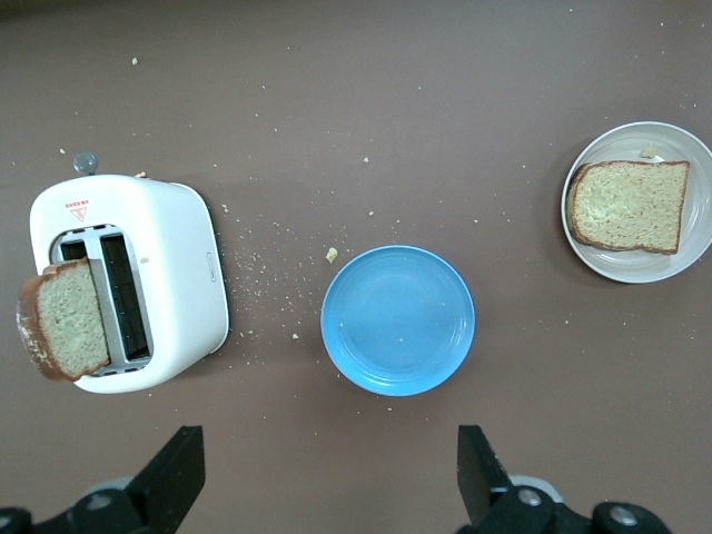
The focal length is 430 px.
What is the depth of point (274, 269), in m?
0.58
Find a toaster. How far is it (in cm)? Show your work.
Location: (145, 234)
Opposite edges: (108, 174), (155, 385)
Size in the image = √((155 - 108)² + (385 - 174)²) = 216 px
Physical size ≈ 21.5 cm
Distance from the camera = focal length · physical size / size in the image = 430 · 21.5 / 216 = 42.8 cm
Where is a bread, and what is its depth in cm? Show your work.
Location: (624, 205)
Opposite edges: (568, 199), (682, 208)
Size in the image = √((682 - 568)² + (208 - 199)²) = 114 px
Physical size ≈ 14.1 cm
Distance from the camera = focal length · physical size / size in the image = 430 · 14.1 / 114 = 53.2 cm
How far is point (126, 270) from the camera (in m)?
0.44
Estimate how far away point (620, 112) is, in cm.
54.2
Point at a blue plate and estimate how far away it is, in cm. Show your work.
Location: (398, 308)
Opposite edges: (320, 320), (474, 320)
Size in the image = 474 - 320 = 154 px
Physical size ≈ 19.8 cm
Distance from the camera = focal length · physical size / size in the image = 430 · 19.8 / 154 = 55.3 cm
